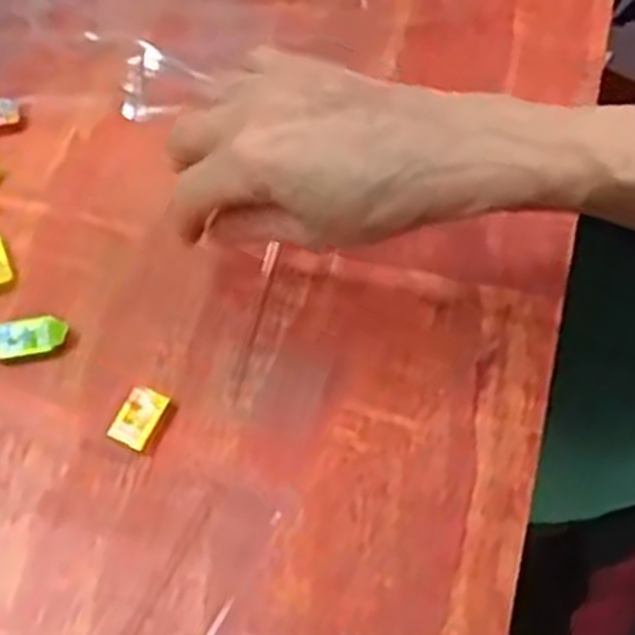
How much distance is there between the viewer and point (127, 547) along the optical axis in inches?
16.25

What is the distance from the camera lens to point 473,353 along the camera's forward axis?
0.45 m

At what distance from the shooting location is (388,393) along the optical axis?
44.0 cm

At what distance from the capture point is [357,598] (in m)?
0.41

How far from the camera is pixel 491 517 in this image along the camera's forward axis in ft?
1.38

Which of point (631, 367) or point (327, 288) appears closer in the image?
point (327, 288)

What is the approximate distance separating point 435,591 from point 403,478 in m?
0.05

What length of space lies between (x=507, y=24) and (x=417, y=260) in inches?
5.58

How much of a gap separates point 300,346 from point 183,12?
0.602 ft

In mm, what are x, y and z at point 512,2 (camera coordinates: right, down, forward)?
(97, -157, 530)

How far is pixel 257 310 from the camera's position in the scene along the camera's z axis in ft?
1.50

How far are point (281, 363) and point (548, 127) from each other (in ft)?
0.48

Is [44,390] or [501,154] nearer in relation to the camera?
[501,154]

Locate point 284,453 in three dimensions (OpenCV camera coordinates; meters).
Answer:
(-0.014, 0.056, 0.429)

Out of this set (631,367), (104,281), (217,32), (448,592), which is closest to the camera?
(448,592)

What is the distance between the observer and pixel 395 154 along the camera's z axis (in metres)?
0.37

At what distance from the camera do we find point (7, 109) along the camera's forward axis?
1.610 feet

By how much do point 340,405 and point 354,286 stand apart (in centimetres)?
5.6

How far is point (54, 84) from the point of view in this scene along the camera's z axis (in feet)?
1.63

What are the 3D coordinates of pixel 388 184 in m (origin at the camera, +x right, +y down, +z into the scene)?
(0.025, -0.046, 0.367)

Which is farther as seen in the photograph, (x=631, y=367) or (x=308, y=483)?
(x=631, y=367)

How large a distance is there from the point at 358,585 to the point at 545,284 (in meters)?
0.15

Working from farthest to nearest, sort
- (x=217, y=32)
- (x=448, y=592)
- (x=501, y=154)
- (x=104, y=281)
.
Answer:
(x=217, y=32), (x=104, y=281), (x=448, y=592), (x=501, y=154)
